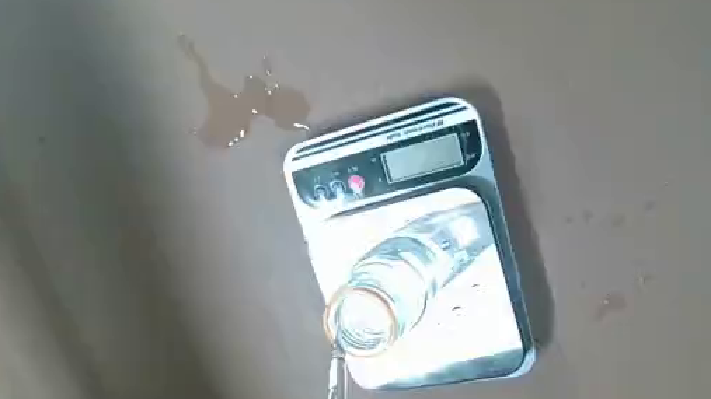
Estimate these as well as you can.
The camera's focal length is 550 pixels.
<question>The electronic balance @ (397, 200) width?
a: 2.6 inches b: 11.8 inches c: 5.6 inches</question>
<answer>c</answer>
